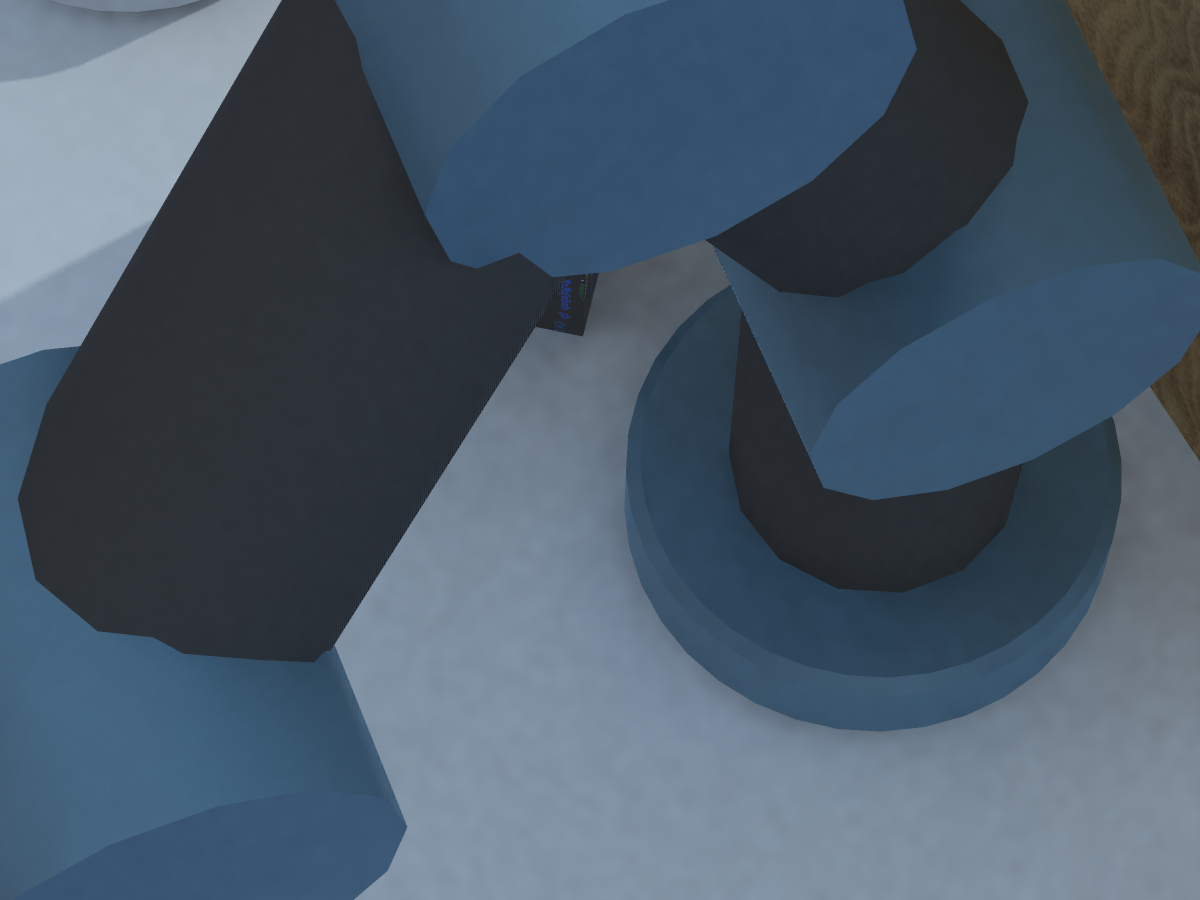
Prompt: How far into the scene is the spot at pixel <1047, 418>, counting from the camera?
Response: Estimated at 112 cm.

Prompt: What's the distance from my viewpoint to the spot at pixel <444, 493>?
Response: Roughly 129 cm from the viewpoint.

Prompt: Tell me the distance between the camera and the spot at pixel <83, 142>.
Response: About 134 cm.

Prompt: Give me the depth of the spot at pixel <42, 389>.
Response: Maybe 99 cm.

Prompt: Is the spot at pixel <669, 196> farther from the camera than the spot at pixel <1086, 569>, or is it the other way around?
Response: That's the spot at pixel <1086, 569>.

Prompt: quick q: the spot at pixel <827, 607> under 170 cm from the cam? Answer yes or no.
Response: yes

Prompt: Say how far the spot at pixel <444, 493> is from the spot at pixel <42, 389>.
Response: Roughly 32 cm in a straight line.

Prompt: dist the spot at pixel <83, 142> to the spot at pixel <1047, 418>?
Response: Approximately 36 cm.

